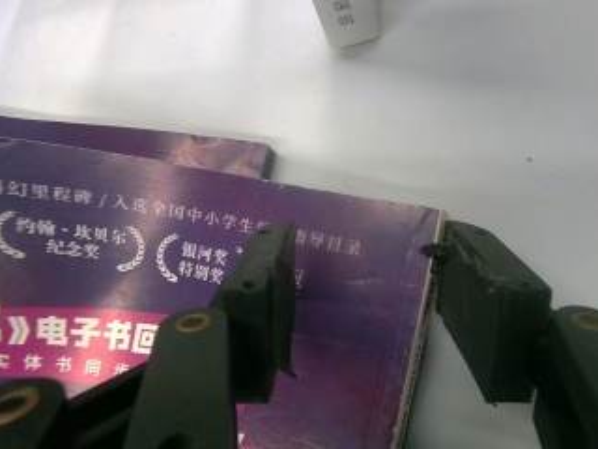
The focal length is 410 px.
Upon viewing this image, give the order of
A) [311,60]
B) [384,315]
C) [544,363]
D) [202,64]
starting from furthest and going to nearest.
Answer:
[202,64] > [311,60] > [384,315] > [544,363]

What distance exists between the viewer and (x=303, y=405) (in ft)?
0.304

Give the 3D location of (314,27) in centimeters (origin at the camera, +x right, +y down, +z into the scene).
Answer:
(0.6, -7.0, 14.3)

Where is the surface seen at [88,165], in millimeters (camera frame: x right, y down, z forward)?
(-66, -19, 134)

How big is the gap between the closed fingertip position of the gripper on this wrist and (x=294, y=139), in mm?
49

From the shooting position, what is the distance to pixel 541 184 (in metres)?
0.100

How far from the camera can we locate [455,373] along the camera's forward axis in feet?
0.332

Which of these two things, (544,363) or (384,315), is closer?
(544,363)

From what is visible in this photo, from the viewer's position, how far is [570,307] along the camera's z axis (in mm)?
63

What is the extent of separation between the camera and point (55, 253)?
5.35 inches

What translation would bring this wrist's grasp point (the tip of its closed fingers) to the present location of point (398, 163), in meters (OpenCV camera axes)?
(0.012, -0.025, 0.008)

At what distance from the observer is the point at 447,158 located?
0.113m

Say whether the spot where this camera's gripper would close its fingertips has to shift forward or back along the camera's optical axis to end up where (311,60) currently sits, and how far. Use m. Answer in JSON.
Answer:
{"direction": "forward", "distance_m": 0.030}

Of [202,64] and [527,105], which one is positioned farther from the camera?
[202,64]

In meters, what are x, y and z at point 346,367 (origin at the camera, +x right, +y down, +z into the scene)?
(0.011, 0.031, 0.089)

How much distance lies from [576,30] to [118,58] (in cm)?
17.9

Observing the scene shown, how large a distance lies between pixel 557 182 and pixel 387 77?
0.194ft

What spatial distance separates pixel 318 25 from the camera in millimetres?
143

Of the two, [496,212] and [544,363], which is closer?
[544,363]

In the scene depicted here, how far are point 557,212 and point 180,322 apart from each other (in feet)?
0.301

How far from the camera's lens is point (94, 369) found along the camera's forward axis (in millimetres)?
111

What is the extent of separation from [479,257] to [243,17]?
0.440 feet

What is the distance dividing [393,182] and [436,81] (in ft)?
0.109

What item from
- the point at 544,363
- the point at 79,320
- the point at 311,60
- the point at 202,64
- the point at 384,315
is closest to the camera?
the point at 544,363

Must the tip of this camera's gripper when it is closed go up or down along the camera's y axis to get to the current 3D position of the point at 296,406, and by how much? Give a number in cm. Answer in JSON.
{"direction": "down", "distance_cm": 3.6}

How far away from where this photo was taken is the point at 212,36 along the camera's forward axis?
16.5cm

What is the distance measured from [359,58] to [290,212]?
0.066m
